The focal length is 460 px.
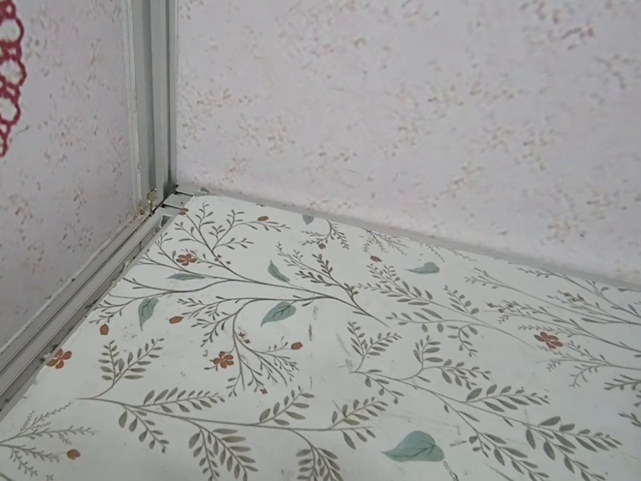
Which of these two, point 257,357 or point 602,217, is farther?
point 602,217

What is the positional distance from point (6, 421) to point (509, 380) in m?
0.31

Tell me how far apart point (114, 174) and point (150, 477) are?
0.985ft

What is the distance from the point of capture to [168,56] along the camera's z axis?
0.44 m

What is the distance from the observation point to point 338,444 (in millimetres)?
258

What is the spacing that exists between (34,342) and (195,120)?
0.28 m

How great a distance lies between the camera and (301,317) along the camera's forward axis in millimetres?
335

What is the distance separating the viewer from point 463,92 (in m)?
0.43

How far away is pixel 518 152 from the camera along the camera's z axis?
0.45 m

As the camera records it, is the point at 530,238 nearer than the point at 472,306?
No

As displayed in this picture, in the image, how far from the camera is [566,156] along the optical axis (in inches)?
17.56

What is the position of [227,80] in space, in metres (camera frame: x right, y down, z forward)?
(-0.093, -0.146, 0.455)

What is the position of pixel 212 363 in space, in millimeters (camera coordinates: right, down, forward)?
(-69, 74, 284)

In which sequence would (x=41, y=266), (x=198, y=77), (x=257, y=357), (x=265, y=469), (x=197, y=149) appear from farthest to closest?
1. (x=197, y=149)
2. (x=198, y=77)
3. (x=41, y=266)
4. (x=257, y=357)
5. (x=265, y=469)

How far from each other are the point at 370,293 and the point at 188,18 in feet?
0.95

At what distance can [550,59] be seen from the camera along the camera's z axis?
0.42 m

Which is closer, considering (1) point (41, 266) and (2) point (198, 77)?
(1) point (41, 266)

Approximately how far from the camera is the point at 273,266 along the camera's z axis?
37.9 centimetres

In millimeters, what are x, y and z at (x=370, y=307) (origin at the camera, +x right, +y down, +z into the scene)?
(32, 47, 358)

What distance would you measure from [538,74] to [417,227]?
0.468ft

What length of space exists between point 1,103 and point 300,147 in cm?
27.5

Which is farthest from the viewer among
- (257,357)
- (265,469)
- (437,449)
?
(257,357)

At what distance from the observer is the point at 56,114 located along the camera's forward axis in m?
0.33
